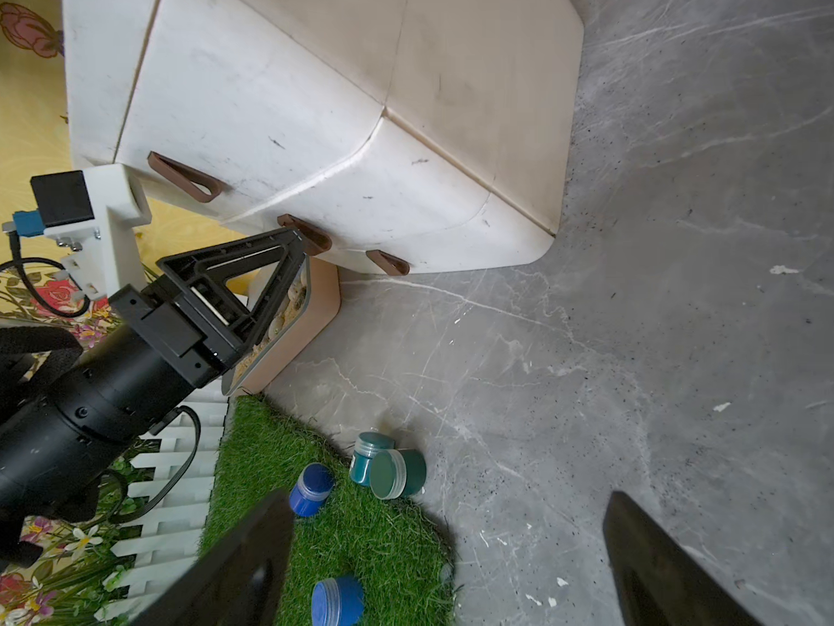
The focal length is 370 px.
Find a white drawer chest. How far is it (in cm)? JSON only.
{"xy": [301, 111], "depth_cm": 15.2}
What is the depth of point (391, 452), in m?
0.293
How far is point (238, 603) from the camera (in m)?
0.076
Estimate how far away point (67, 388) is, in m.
0.217
